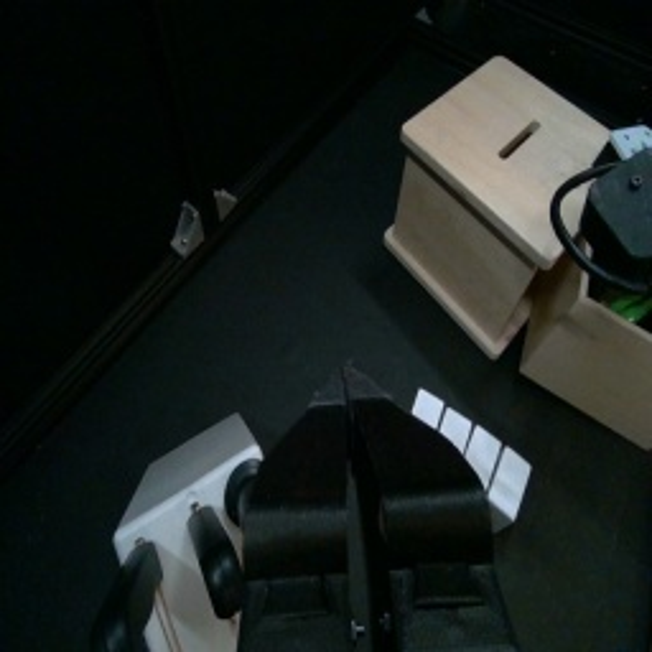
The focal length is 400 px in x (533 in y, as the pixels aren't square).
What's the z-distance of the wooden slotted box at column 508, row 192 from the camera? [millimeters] 303
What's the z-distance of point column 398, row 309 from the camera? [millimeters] 382
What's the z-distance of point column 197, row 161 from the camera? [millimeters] 348
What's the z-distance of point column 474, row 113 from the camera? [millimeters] 342
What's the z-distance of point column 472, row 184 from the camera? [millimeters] 304
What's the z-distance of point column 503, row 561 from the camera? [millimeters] 292
